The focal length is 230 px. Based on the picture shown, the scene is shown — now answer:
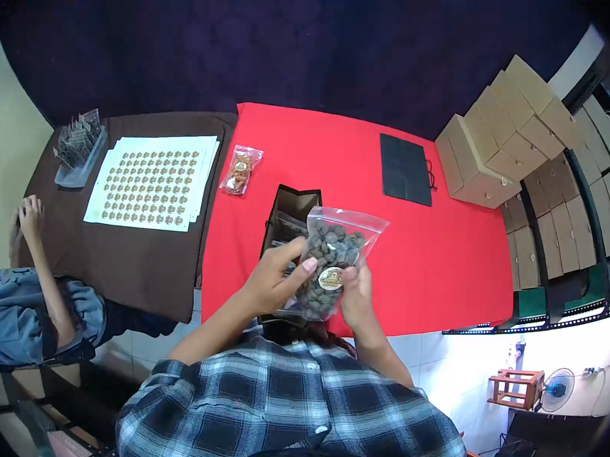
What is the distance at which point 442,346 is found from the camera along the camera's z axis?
145.8cm

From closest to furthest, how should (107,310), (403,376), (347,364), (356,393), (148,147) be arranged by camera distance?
(356,393) < (347,364) < (403,376) < (107,310) < (148,147)

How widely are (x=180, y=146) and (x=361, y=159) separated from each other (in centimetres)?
68.9

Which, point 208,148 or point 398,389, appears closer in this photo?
point 398,389

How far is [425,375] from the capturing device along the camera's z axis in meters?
1.348

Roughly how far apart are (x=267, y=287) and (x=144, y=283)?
554 mm

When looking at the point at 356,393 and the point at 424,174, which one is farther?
the point at 424,174

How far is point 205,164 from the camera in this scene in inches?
30.07

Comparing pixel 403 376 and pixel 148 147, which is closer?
pixel 403 376

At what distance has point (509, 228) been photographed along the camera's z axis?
864mm

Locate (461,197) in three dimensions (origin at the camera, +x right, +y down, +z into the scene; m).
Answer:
(0.648, -0.131, 0.803)

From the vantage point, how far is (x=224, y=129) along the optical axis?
2.677 feet

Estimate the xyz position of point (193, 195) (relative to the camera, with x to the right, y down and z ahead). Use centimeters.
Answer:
(-37.7, -11.4, 72.6)

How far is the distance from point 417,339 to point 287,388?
1.568 m

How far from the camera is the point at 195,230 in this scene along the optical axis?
0.691 metres

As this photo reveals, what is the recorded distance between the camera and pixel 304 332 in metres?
0.447

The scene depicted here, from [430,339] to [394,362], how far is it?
4.808 ft

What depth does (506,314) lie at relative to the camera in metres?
1.316

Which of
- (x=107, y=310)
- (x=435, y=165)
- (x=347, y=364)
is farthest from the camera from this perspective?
(x=435, y=165)

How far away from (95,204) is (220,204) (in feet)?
1.845

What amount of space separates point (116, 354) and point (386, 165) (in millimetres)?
2004

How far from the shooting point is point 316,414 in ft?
0.641

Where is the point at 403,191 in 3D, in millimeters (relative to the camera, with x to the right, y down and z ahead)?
(363, -136, 797)
